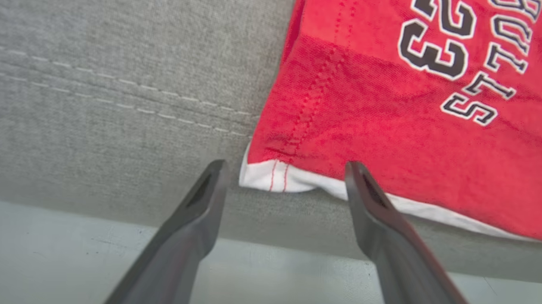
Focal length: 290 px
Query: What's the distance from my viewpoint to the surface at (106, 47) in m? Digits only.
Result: 0.088
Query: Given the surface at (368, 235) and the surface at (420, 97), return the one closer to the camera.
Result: surface at (368, 235)
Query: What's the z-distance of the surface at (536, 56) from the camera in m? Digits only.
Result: 0.112
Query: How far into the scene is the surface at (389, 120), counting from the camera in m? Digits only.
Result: 0.106
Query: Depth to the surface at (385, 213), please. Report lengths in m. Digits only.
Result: 0.078
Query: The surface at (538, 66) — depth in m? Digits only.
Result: 0.113
